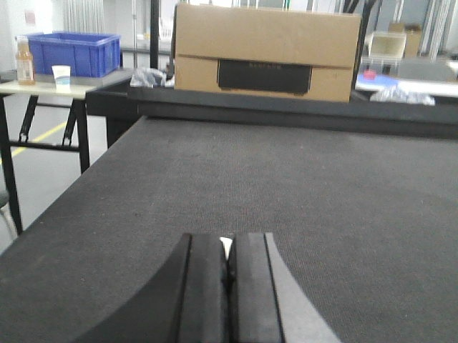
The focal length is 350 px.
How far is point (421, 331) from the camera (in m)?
0.296
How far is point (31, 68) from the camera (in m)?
1.425
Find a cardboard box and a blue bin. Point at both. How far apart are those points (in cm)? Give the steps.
Cardboard box: pixel (265, 49), depth: about 91.7 cm
Blue bin: pixel (71, 51), depth: about 145.1 cm
Gap in the image plane: about 74.2 cm
Depth gap = 145.1 - 91.7 = 53.4 cm
Straight-line distance = sqrt(gap in the image plane^2 + depth gap^2) = sqrt(74.2^2 + 53.4^2) = 91.4 cm
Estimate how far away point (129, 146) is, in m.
0.721
